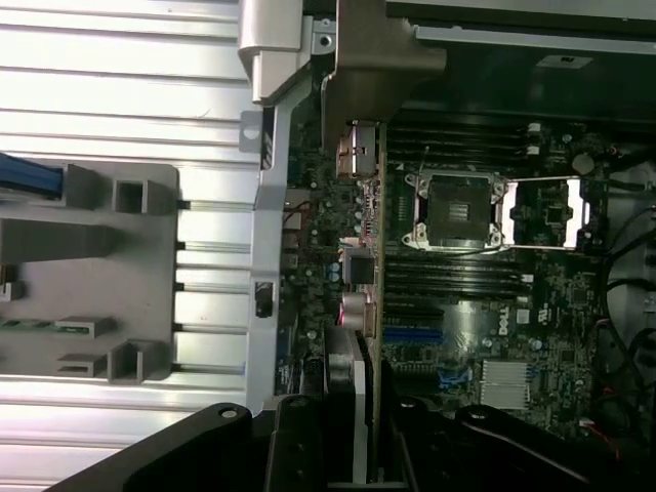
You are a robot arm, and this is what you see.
Depth estimate for the point at [52, 397], please. I need it in centimetres. Roughly is fine. Leave out the unit.
39

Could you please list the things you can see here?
I can see a motherboard, a circuit board held by a black gripper, cables, metal brackets, and a grey tray on a ridged surface.

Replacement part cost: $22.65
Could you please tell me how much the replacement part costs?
$22.65

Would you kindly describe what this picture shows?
A dark gripper holds a circuit board upright above an open computer chassis with a green motherboard, beside a grey tray on a ridged metal surface.

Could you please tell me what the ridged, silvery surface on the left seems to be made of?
It seems to be made of metal, possibly aluminium.

